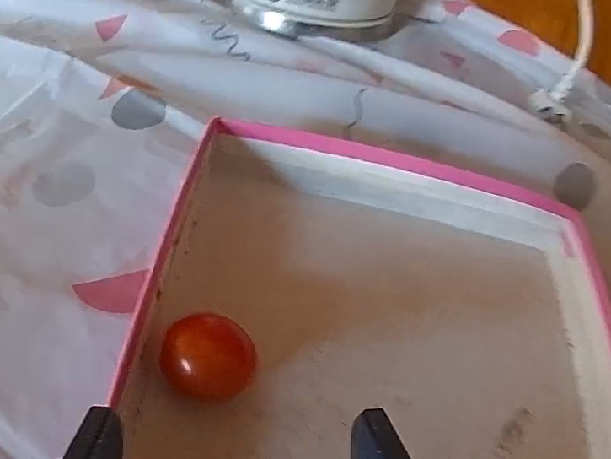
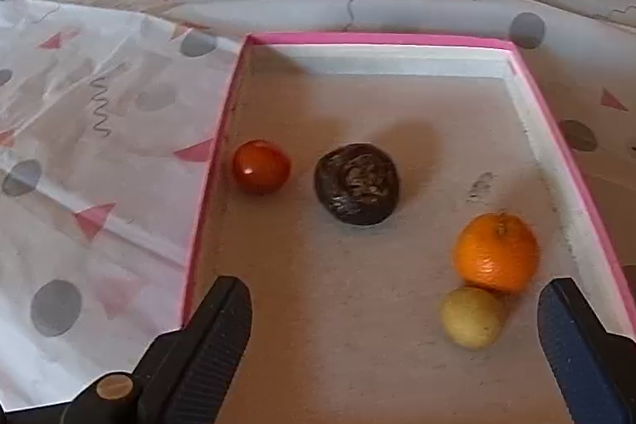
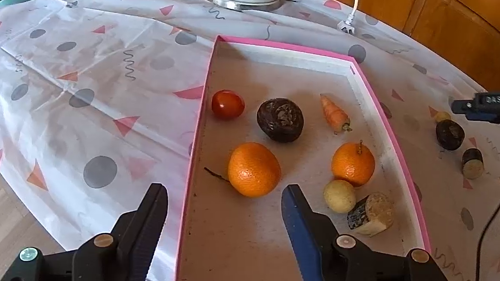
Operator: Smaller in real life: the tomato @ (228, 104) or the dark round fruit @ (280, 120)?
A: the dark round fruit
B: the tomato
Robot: B
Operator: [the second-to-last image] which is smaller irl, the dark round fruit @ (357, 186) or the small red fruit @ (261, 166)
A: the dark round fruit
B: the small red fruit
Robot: B
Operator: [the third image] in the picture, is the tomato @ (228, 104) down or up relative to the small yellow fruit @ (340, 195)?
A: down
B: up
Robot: B
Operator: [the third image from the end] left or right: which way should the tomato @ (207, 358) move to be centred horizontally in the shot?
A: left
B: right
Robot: B
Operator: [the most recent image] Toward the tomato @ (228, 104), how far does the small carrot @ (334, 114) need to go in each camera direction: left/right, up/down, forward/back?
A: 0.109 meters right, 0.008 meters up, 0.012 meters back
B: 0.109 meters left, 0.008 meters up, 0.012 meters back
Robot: B
